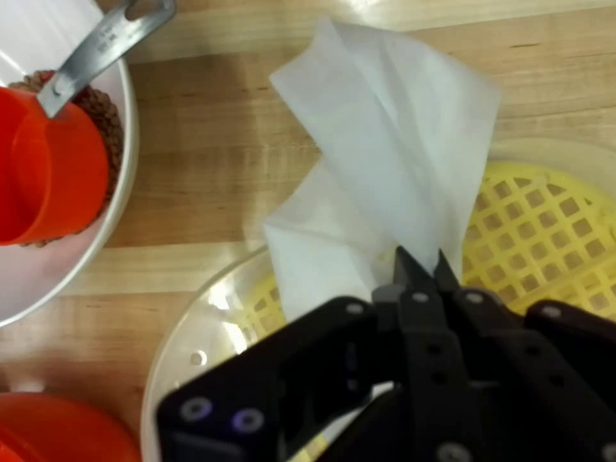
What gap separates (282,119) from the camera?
0.257 meters

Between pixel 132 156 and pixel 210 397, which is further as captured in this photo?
pixel 132 156

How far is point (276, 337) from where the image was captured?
10.7 centimetres

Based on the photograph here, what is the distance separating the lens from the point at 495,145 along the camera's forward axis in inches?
9.04

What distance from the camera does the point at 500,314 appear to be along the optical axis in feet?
0.379

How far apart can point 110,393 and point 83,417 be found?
0.092 ft

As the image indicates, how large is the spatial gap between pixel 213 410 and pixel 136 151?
16.0cm

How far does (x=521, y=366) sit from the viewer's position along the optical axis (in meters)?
0.086

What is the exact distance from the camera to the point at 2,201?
25.9cm

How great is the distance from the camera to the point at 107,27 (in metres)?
0.193

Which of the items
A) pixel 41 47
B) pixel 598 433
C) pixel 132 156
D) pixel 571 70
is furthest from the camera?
pixel 41 47

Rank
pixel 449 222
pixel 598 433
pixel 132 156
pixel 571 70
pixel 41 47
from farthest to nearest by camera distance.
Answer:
pixel 41 47 → pixel 571 70 → pixel 132 156 → pixel 449 222 → pixel 598 433

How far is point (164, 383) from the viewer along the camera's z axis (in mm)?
263

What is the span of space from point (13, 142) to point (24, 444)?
155mm

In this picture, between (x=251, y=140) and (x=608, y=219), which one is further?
(x=251, y=140)

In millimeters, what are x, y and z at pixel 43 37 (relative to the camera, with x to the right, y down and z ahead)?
(-137, -101, 254)

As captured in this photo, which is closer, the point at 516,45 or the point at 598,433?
the point at 598,433

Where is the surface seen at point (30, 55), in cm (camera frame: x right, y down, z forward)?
(-14.9, -9.5, 26.4)

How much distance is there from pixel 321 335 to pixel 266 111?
0.583 feet

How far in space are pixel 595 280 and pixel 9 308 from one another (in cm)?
26.8

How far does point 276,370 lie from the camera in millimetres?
95

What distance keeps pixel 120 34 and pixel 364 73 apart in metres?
0.098

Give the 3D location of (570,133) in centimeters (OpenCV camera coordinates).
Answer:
(12.9, -4.8, 22.4)
